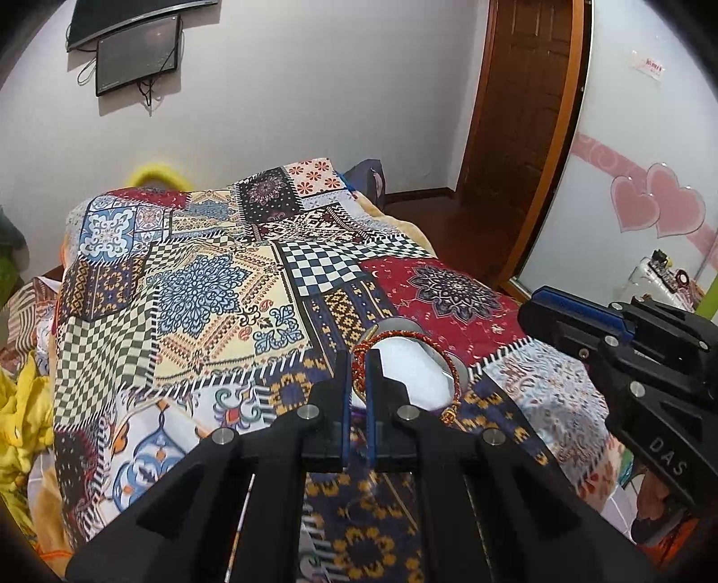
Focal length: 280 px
At which pixel can you see a round white-lined jewelry box, and how far away, in metres?
Answer: x=414, y=367, 0.218 m
Checking: how far is pixel x=306, y=364 from the patchwork bedspread at pixel x=202, y=287?
Answer: about 0.166 m
Determine the distance from pixel x=459, y=152 to the wooden door at pixel x=515, y=112.
Answer: about 0.607 m
